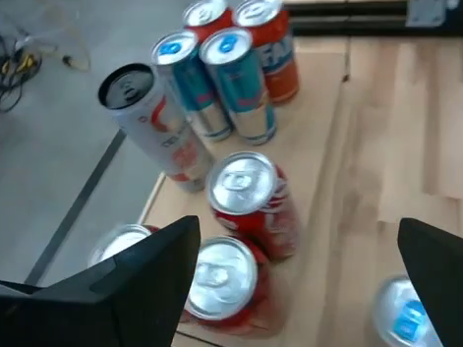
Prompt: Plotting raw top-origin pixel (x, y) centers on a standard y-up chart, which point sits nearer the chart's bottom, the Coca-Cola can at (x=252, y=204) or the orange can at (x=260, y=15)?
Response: the orange can

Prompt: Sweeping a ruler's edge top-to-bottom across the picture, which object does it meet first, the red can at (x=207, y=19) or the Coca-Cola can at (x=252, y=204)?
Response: the red can

